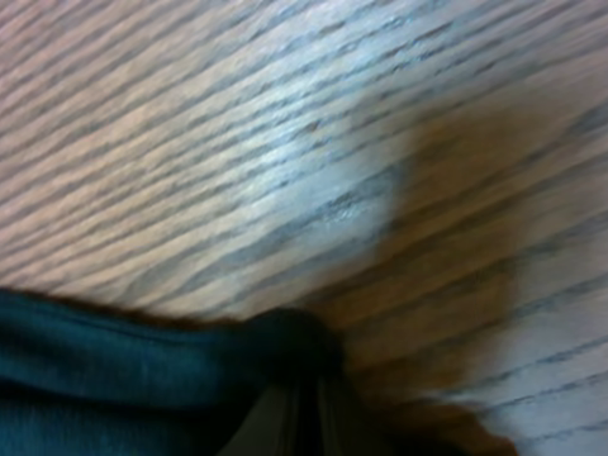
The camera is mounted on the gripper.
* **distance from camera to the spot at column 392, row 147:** 0.084 m.
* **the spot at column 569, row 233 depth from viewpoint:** 0.079 m.
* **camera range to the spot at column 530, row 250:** 0.082 m.
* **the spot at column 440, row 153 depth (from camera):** 0.082 m.
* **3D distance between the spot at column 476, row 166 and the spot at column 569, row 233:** 0.022 m.
